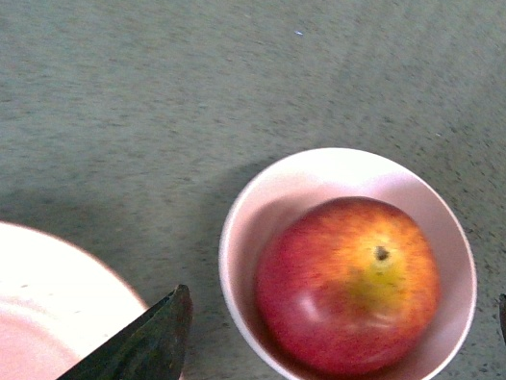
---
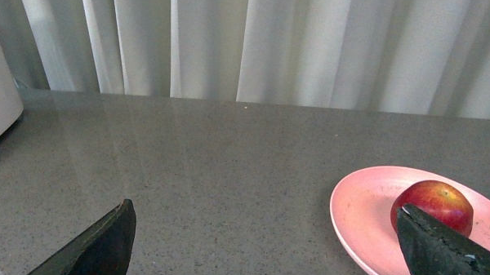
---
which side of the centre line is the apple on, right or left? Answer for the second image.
Right.

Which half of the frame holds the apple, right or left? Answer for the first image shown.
Right.

